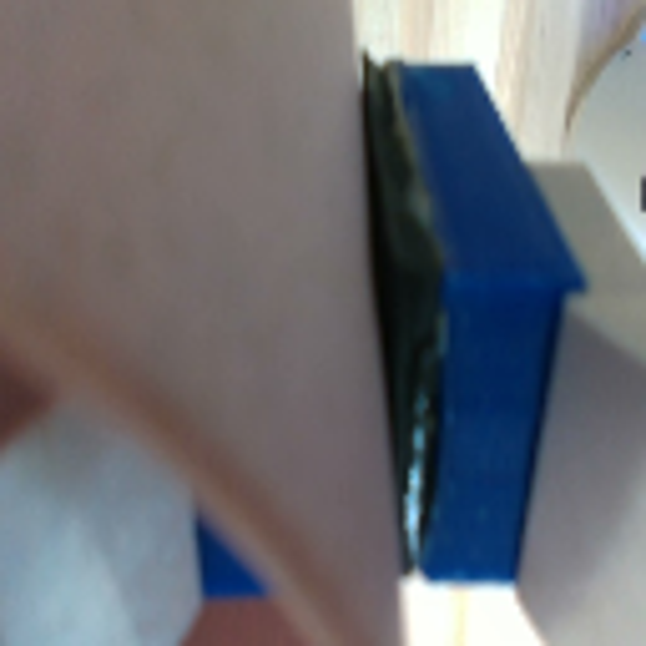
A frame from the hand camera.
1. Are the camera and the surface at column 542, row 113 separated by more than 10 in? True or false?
True.
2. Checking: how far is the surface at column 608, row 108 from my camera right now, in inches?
23.8 in.
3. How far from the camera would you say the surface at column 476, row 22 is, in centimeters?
59.1 cm.
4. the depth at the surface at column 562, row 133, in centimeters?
62.7 cm.
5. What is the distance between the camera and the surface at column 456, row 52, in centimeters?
59.6 cm.
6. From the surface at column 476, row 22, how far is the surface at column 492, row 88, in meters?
0.048 m.
